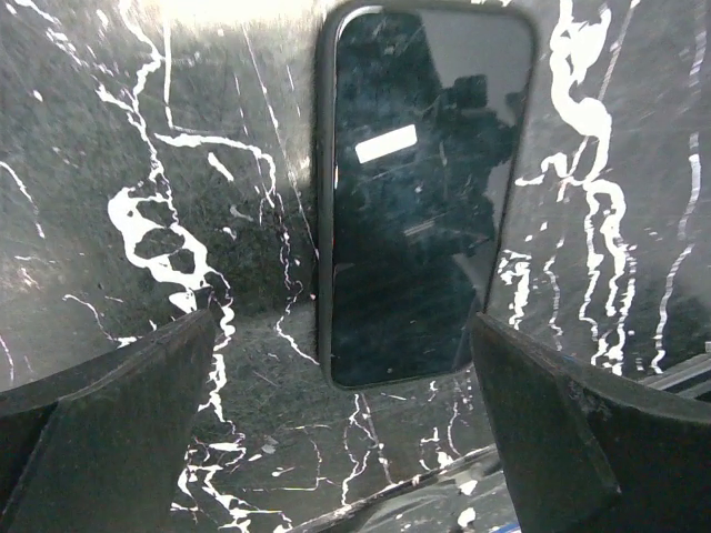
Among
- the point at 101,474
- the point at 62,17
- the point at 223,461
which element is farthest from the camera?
the point at 223,461

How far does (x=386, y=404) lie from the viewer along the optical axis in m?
0.22

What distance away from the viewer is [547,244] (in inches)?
7.78

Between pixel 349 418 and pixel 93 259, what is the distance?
0.440 feet

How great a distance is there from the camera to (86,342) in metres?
0.16

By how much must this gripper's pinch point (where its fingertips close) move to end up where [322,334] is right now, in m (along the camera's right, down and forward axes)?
(-0.008, 0.008, 0.029)

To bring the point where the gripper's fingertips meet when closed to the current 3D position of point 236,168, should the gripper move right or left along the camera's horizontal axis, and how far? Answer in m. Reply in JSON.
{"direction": "left", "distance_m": 0.036}

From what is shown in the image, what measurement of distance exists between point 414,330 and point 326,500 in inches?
4.75

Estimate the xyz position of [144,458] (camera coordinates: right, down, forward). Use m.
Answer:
(-0.047, 0.044, 0.100)

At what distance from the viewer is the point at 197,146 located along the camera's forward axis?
143 mm

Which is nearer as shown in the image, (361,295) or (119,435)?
(119,435)

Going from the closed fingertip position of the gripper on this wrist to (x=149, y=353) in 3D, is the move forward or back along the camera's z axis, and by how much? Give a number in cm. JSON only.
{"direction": "back", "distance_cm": 4.6}

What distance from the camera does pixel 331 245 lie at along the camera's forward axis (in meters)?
0.16

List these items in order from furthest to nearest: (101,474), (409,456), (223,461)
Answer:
(409,456) > (223,461) > (101,474)

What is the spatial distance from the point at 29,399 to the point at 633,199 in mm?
231

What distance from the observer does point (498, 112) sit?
0.503ft

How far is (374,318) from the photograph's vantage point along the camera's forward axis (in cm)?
17.7

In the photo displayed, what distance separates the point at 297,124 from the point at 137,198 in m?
0.06

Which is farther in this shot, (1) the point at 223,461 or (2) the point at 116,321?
(1) the point at 223,461

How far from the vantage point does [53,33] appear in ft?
0.40

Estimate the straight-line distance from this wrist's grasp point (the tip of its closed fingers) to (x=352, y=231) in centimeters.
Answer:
3.3

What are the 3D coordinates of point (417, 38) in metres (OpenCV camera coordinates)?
(0.022, -0.074, 0.137)

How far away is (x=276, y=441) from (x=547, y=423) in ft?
0.48

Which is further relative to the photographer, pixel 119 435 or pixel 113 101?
pixel 113 101

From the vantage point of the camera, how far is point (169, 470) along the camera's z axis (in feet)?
0.38

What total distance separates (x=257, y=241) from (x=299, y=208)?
2.0 cm

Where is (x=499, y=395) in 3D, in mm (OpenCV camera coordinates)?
(44, 36, 124)
